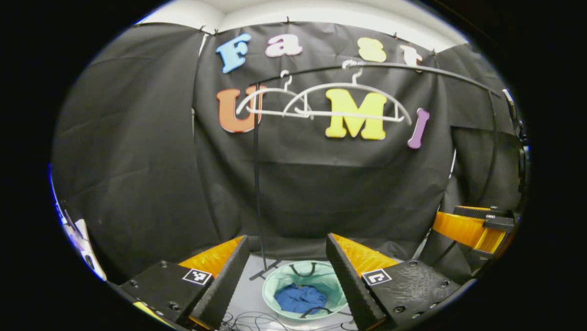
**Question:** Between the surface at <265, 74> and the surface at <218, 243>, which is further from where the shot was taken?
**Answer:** The surface at <218, 243>

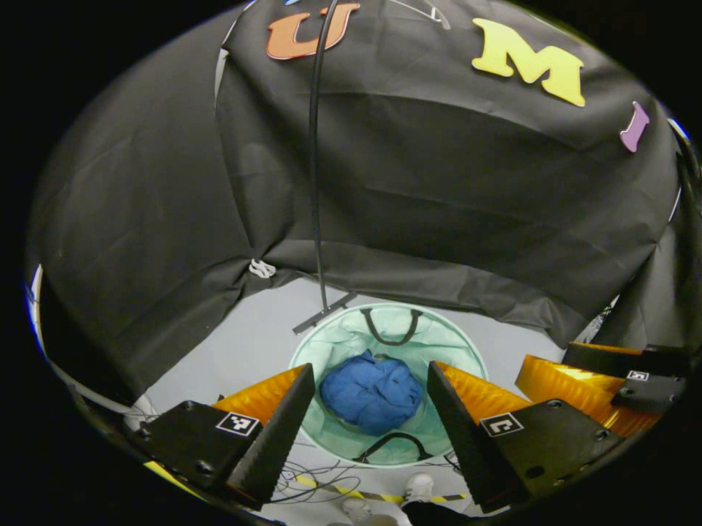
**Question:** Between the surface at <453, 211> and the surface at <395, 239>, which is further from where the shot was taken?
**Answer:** The surface at <395, 239>

